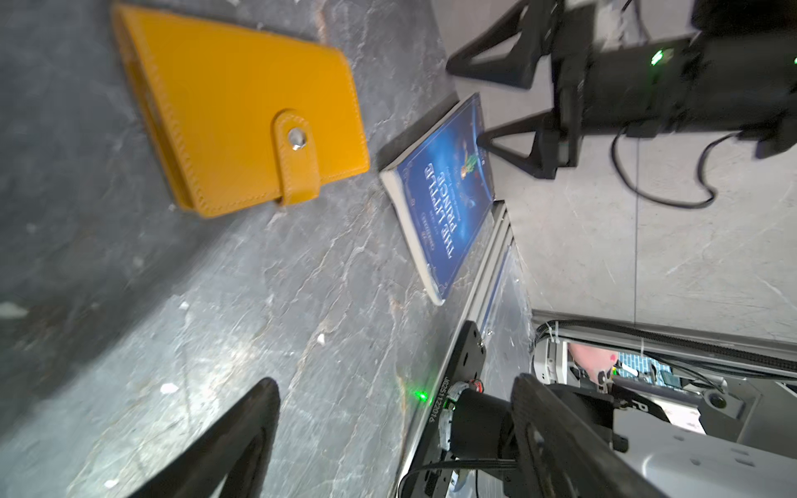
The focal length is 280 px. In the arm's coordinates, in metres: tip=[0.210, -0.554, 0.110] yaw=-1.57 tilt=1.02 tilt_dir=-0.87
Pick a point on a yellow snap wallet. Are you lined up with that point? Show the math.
Yellow snap wallet: at (241, 112)
Spot straight below the gripper: (260, 350)
Offset right in the image ≈ -0.027 m
Offset up in the image ≈ 0.108 m
Image right, in the arm's axes = (cos(yaw), sin(yaw)) = (cos(-1.57), sin(-1.57)) = (0.001, -1.000)
Image up, in the arm's axes = (-sin(yaw), cos(yaw)) = (1.000, 0.001)
Move = offset right * image right + offset up * image up = -0.027 * (0.001, -1.000) + 0.108 * (1.000, 0.001) = (0.108, 0.027) m
New position = tip + move = (0.210, -0.554) + (0.108, 0.027) = (0.318, -0.527) m
Distance to move = sqrt(0.108^2 + 0.027^2) = 0.111 m
Lined up (within 0.02 m)? 0.111 >= 0.02, so no
